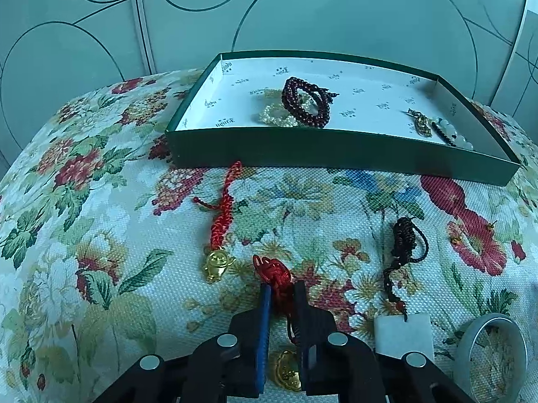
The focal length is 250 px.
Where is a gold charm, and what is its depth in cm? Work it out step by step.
Position in the image: (216, 265)
Endpoints: (206, 278), (225, 251)
Size in pixels = √((225 − 206)² + (278 − 251)²) = 33 px
Real size ≈ 1.9 cm
Distance from the camera = focal length × real size / size in pixels = 250 × 1.9 / 33 = 14.4 cm
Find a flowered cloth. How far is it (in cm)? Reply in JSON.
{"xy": [81, 276], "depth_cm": 13.1}
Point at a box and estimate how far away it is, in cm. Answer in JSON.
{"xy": [214, 118], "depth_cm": 23.2}
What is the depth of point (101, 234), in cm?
15.1
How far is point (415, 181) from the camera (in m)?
0.189
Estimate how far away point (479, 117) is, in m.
0.223
